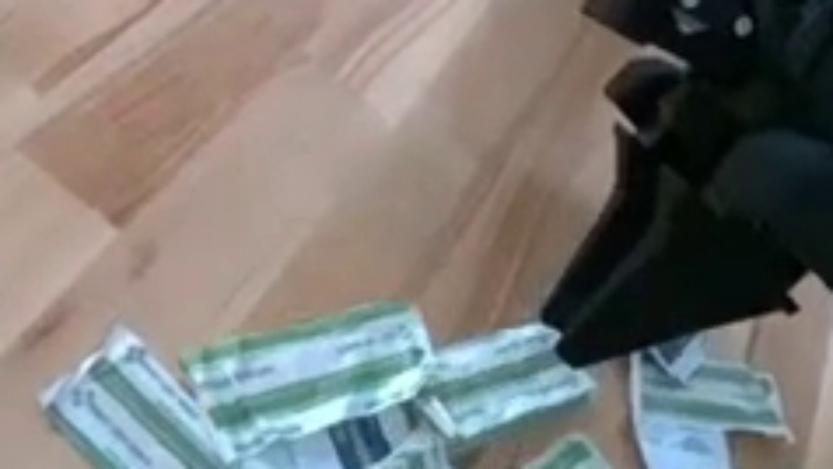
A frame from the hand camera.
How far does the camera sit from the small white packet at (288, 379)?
344 millimetres
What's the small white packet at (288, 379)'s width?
34 millimetres
